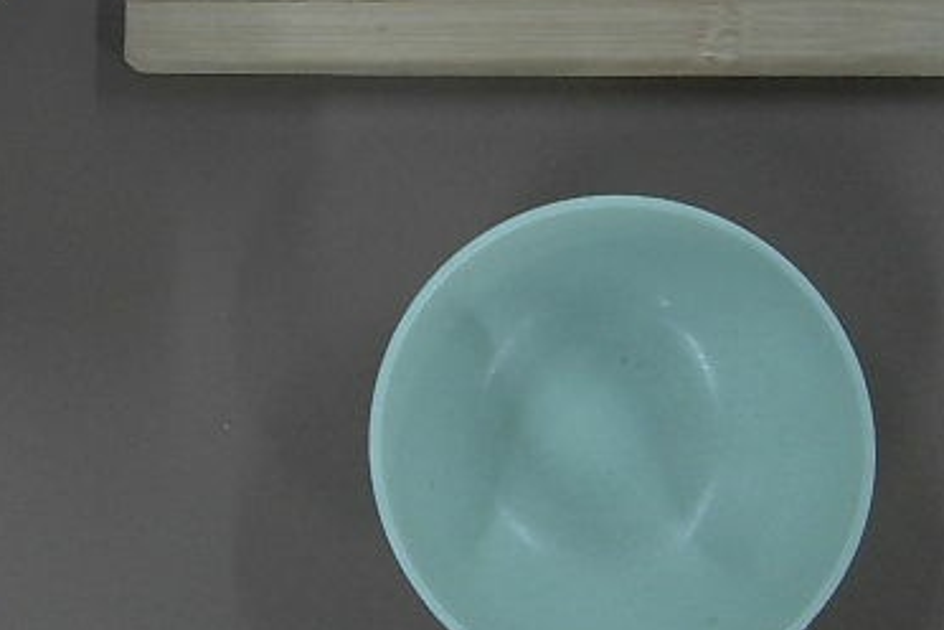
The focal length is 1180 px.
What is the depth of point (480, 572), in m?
0.351
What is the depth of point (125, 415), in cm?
38.7
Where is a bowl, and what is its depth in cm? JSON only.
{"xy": [620, 415], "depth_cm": 37.6}
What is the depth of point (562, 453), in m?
0.376
